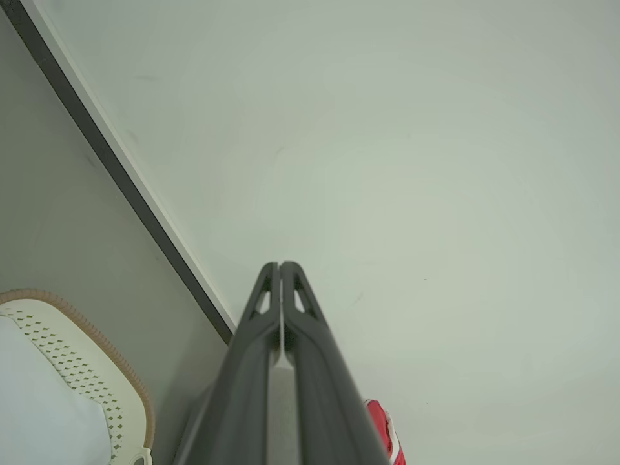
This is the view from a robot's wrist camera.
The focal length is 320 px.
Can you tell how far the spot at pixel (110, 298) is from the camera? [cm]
58.0 centimeters
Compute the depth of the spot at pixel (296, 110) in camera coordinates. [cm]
59.8 centimeters
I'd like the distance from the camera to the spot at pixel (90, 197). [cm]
59.6 centimeters
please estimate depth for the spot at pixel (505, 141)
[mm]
624 millimeters
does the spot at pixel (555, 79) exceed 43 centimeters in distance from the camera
Yep
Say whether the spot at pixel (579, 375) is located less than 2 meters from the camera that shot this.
Yep
